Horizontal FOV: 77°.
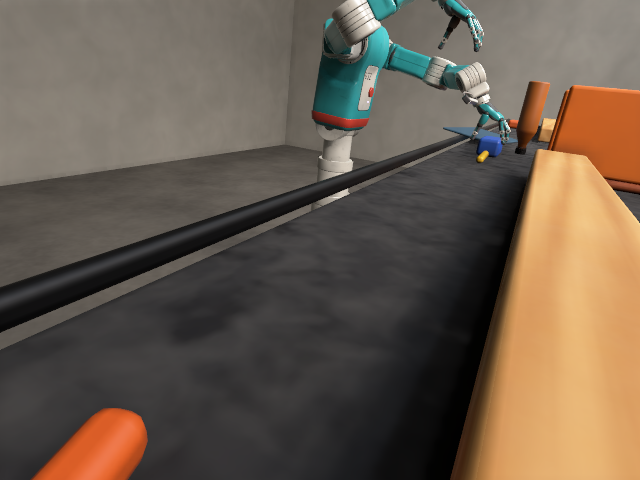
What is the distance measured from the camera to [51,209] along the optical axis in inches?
108.58

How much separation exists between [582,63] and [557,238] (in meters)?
5.308

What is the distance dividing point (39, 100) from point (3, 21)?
1.841ft

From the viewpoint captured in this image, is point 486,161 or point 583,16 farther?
point 583,16

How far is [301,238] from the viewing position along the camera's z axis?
0.415 metres

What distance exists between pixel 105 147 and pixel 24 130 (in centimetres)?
70.2

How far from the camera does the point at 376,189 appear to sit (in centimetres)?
64.8

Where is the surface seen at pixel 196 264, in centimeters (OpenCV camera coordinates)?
(-10.5, 2.1, 33.8)

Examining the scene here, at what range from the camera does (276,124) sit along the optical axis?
6153mm

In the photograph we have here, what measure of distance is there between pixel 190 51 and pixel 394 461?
494.0 cm

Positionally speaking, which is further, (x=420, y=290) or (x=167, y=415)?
(x=420, y=290)

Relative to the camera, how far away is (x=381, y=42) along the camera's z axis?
112.9cm

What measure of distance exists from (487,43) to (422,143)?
4.517 feet

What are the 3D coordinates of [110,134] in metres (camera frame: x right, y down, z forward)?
(-1.997, -1.006, 3.805)

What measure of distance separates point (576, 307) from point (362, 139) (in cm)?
588.0

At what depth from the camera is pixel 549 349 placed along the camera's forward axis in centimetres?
15.6

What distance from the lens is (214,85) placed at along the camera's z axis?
4.814 metres

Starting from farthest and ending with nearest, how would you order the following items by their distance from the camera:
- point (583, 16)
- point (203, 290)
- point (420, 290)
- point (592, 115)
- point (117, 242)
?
point (583, 16) > point (117, 242) > point (592, 115) > point (420, 290) > point (203, 290)

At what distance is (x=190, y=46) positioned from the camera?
4357 mm

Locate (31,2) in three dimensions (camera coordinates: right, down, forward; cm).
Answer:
(-215.6, -177.5, 298.2)

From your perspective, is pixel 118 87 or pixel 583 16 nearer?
pixel 118 87

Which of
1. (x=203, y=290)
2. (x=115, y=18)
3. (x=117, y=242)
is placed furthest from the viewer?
(x=115, y=18)

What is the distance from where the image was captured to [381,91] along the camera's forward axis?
5528mm
